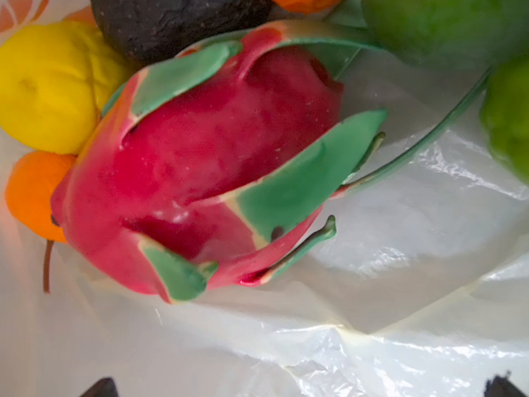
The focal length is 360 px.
<question>Would a sideways shift to the camera's right take the gripper toward or away from the yellow fruit at pixel (56, 70)?
A) away from B) toward</question>
<answer>A) away from</answer>
<question>If the yellow fruit at pixel (56, 70) were knocked straight sideways toward the closer of the photo's left and right edges, which edge would it head for, left or right?
A) right B) left</question>
<answer>B) left</answer>
